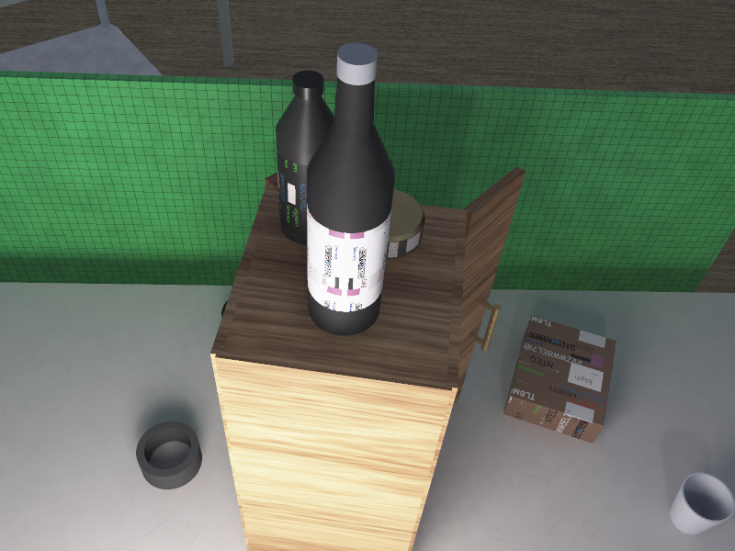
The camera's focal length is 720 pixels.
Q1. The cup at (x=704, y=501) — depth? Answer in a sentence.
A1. The distance from the camera to the cup at (x=704, y=501) is 1.21 meters.

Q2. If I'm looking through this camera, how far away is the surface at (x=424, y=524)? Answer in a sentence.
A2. Looking through the camera, the surface at (x=424, y=524) is about 1.19 meters away.

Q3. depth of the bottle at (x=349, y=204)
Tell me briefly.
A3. The bottle at (x=349, y=204) is at a depth of 0.60 meters.

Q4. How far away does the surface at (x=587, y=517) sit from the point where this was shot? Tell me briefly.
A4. The camera depth at the surface at (x=587, y=517) is 1.21 meters.

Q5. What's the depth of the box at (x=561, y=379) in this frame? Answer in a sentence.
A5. Measured from the camera, the box at (x=561, y=379) is 1.31 meters away.

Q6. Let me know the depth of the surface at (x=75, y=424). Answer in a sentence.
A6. Measured from the camera, the surface at (x=75, y=424) is 1.27 meters away.

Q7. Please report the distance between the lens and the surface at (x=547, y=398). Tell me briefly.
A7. The surface at (x=547, y=398) is at a depth of 1.29 meters.

